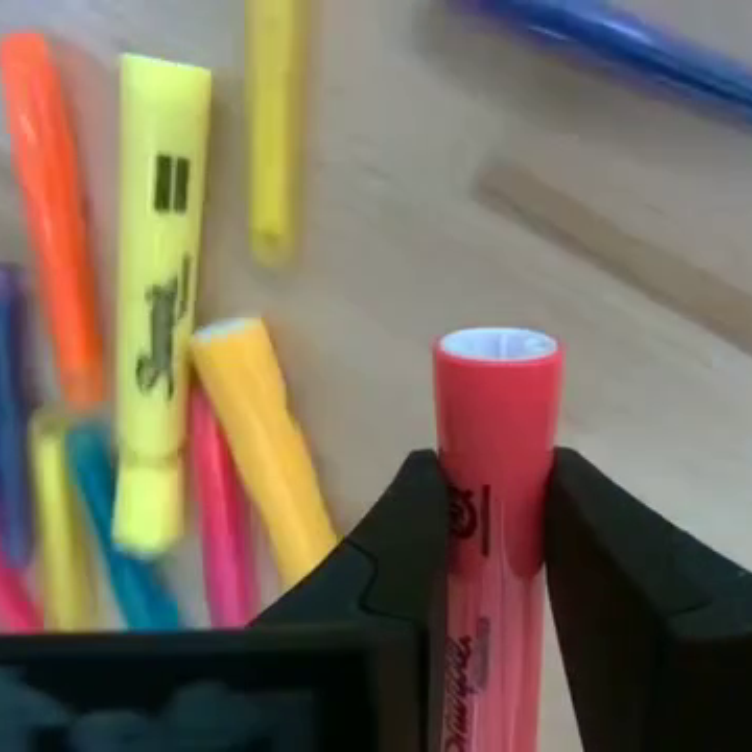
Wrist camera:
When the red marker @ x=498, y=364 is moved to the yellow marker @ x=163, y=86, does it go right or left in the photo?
left
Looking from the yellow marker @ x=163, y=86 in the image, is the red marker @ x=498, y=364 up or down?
down
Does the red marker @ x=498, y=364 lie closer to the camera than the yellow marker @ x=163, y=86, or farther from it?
closer
